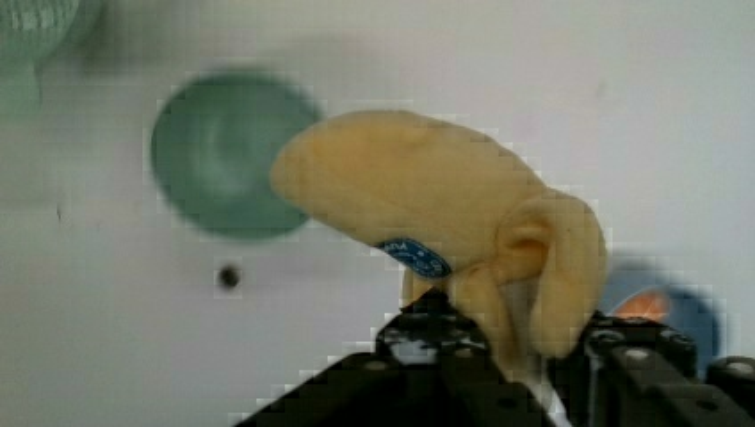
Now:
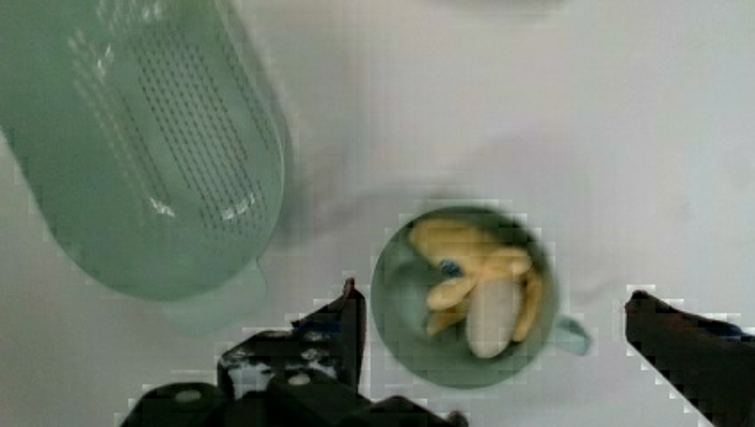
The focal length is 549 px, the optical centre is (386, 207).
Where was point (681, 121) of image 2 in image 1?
out of view
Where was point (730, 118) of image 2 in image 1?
out of view
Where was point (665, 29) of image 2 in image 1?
out of view
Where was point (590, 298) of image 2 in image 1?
out of view
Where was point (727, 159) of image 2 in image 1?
out of view
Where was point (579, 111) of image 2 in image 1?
out of view
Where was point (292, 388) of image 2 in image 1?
on the gripper
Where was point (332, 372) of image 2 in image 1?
on the gripper
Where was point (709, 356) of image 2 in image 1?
on the gripper
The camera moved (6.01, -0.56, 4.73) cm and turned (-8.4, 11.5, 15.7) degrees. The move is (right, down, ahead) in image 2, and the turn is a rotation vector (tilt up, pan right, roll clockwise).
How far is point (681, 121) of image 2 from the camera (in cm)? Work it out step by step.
Same point in image 1: out of view, so can't triangulate
Depth by eye ≈ 37.1 cm
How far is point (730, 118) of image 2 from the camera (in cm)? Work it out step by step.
Same point in image 1: out of view, so can't triangulate
Depth by eye ≈ 36.6 cm
